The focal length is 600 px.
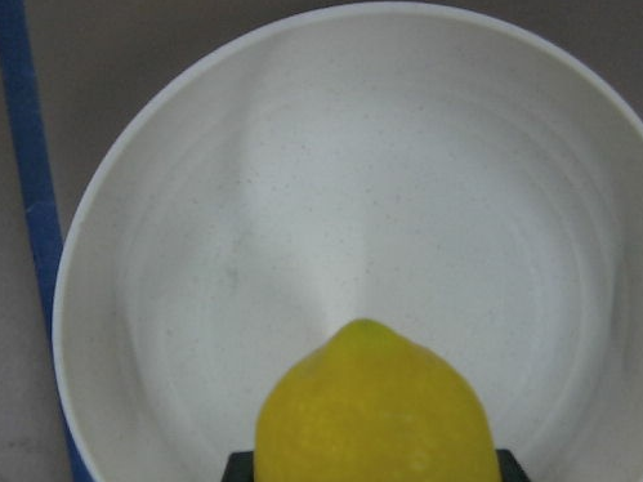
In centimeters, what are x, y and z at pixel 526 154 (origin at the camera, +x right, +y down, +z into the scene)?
(6.6, -2.8, 19.3)

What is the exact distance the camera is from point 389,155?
194 mm

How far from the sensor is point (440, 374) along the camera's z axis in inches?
5.86

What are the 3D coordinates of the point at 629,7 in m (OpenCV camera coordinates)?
(0.099, -0.075, 0.195)

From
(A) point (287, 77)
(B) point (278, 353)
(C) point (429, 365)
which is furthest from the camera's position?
(B) point (278, 353)

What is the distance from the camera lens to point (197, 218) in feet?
0.629

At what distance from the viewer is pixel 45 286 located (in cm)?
19.8

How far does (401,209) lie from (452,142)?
0.027 metres

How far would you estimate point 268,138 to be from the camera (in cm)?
18.9

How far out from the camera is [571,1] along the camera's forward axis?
0.193m

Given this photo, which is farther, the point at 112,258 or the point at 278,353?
the point at 278,353

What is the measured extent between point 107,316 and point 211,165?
57mm

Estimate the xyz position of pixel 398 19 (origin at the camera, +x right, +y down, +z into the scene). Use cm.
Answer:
(2.2, -6.2, 17.0)

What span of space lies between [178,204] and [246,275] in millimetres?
32

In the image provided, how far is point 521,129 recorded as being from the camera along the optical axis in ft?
0.625

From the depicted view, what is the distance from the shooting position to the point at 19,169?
0.191 metres

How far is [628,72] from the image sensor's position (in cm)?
19.9

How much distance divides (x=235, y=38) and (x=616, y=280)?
0.488 ft

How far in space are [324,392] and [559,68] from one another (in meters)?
0.114

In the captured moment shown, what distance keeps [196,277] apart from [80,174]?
4.9 cm

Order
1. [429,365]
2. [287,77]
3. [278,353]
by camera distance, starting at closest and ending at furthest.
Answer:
[429,365], [287,77], [278,353]

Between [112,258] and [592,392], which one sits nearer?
[112,258]
